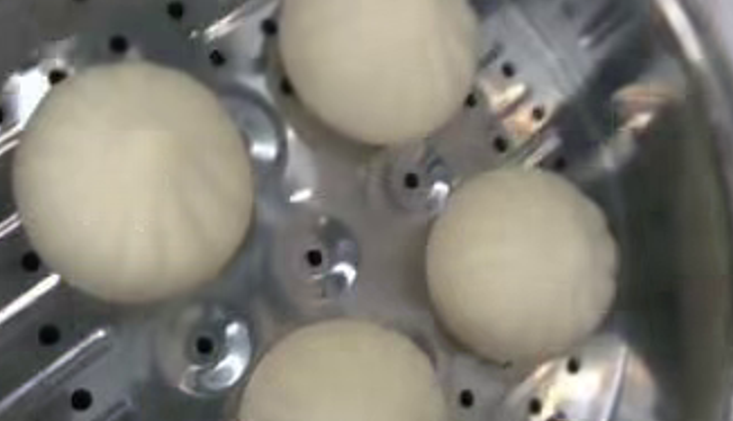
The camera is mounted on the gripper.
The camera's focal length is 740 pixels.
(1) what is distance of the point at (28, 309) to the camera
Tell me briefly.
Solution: I'd say 23.6cm.
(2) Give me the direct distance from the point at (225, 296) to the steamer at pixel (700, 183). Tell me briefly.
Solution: Looks like 16.8cm.
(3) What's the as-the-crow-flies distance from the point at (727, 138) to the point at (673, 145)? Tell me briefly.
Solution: Just about 2.1cm.
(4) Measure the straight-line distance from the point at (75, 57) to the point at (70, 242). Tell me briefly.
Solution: It's about 8.5cm.
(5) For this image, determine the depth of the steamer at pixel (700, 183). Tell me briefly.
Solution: 25.3cm.
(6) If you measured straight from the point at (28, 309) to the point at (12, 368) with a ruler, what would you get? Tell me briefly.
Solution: That's roughly 1.9cm.
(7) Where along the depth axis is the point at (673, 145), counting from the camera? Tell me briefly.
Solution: Around 26.3cm.
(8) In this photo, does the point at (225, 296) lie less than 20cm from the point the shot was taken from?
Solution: No
